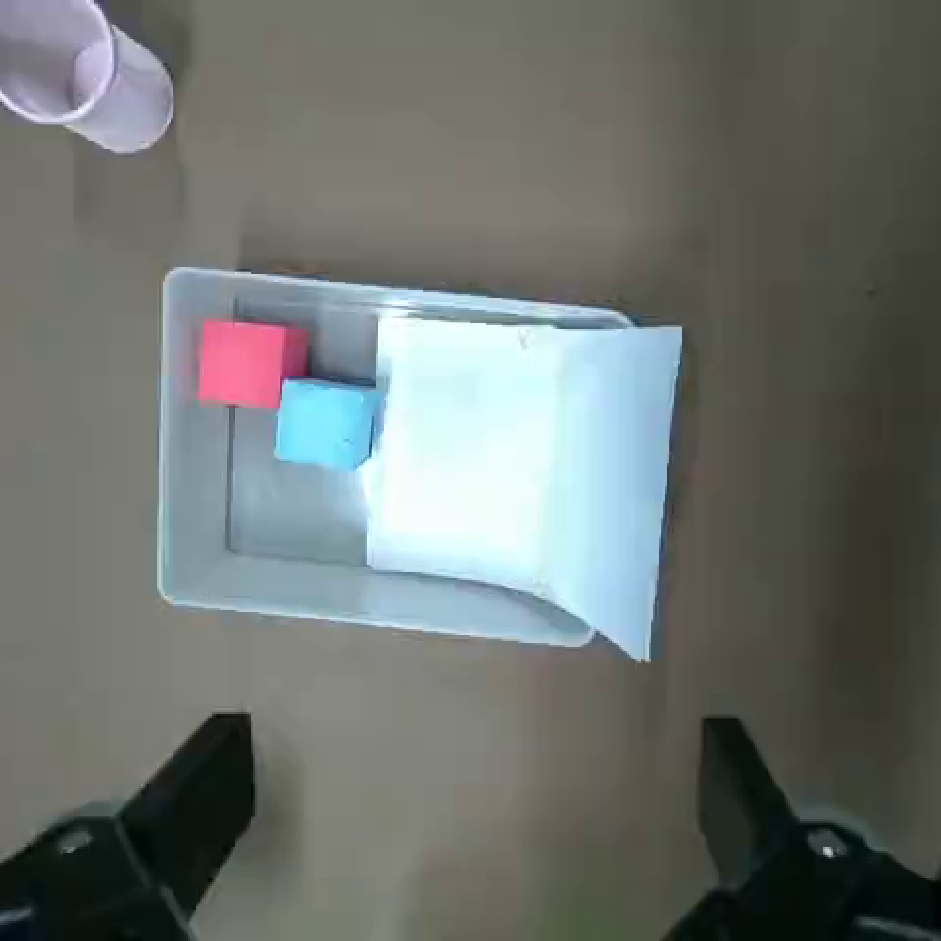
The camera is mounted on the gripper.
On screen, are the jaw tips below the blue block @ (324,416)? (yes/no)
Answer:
Yes.
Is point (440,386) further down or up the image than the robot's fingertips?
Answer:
Up.
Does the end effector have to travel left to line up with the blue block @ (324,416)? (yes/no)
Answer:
Yes.
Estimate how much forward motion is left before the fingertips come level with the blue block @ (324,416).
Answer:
421 millimetres.
